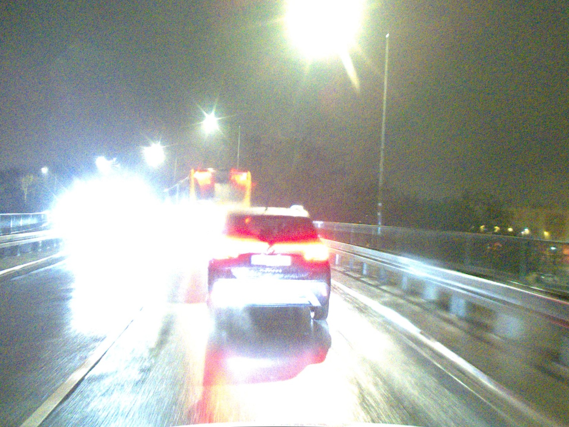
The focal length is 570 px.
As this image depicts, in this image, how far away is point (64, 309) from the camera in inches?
346

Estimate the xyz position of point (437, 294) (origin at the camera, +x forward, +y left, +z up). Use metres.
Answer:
(9.14, -2.43, -1.21)

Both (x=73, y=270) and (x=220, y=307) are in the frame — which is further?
(x=73, y=270)

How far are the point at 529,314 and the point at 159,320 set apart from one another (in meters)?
4.83

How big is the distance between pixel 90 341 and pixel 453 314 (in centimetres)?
481

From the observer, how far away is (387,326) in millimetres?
7670

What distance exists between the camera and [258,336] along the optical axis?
275 inches

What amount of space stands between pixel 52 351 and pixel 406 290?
248 inches

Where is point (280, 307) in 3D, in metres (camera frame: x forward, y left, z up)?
(6.97, 0.05, -1.09)

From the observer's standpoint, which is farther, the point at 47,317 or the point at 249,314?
the point at 47,317

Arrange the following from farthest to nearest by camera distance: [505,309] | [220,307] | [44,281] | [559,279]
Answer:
[44,281], [559,279], [220,307], [505,309]

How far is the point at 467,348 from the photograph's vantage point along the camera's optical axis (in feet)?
20.6

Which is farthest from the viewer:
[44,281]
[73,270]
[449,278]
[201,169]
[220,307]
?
[201,169]

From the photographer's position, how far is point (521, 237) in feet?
38.5

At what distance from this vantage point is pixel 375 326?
25.2 feet

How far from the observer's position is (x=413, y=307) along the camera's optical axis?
8785 mm

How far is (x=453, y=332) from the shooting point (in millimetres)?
7066

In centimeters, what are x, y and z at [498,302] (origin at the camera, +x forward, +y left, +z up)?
(633, -234, -93)

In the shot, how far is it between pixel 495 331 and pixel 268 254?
2.85 meters

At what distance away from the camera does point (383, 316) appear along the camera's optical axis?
25.3 ft

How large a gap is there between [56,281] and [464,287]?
338 inches

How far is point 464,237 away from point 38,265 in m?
11.3

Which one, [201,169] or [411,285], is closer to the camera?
[411,285]
